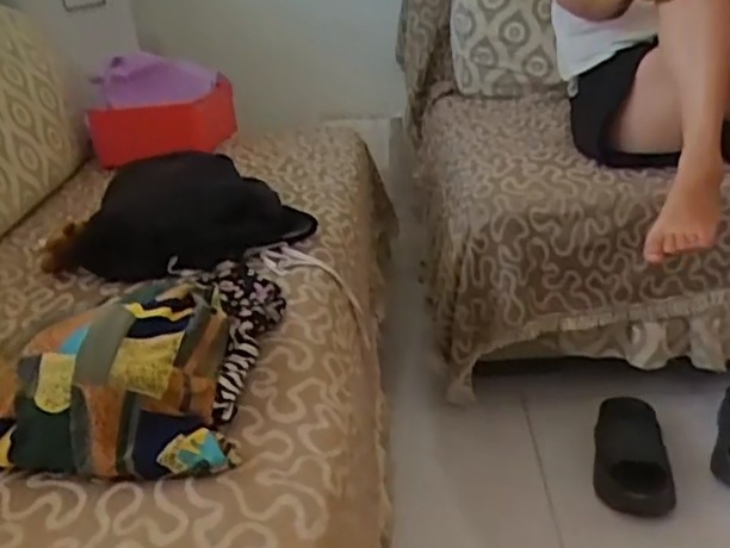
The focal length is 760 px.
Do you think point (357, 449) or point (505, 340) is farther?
point (505, 340)

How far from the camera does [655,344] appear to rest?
1215 millimetres

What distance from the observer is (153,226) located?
96.8 cm

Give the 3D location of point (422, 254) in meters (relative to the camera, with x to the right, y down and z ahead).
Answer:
(0.119, -0.041, 1.572)

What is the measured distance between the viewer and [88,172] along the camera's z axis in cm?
137.2

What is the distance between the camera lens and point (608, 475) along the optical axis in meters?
1.042

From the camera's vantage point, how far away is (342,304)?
3.062ft

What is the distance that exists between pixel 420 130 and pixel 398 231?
21.5cm

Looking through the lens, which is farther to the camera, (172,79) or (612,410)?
(172,79)

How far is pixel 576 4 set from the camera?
3.945ft

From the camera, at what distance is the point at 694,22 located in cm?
93.3

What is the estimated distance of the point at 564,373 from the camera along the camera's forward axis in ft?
4.241

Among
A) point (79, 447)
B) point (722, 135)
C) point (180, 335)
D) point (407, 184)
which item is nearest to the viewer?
point (79, 447)

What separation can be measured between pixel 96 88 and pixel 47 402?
2.892 feet

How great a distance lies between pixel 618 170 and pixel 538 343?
321mm

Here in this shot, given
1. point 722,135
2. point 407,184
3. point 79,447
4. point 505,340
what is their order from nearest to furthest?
point 79,447, point 722,135, point 505,340, point 407,184

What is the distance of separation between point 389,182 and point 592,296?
0.601 m

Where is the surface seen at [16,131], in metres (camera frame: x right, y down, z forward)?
(-0.557, -0.227, 1.215)

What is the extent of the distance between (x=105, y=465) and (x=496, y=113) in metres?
0.967

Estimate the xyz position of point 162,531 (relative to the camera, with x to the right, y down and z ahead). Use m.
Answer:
(-0.152, 0.194, 0.571)

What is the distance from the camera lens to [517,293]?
45.89 inches

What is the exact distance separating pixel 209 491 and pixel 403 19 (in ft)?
3.751

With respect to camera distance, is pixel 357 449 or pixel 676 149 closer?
pixel 357 449
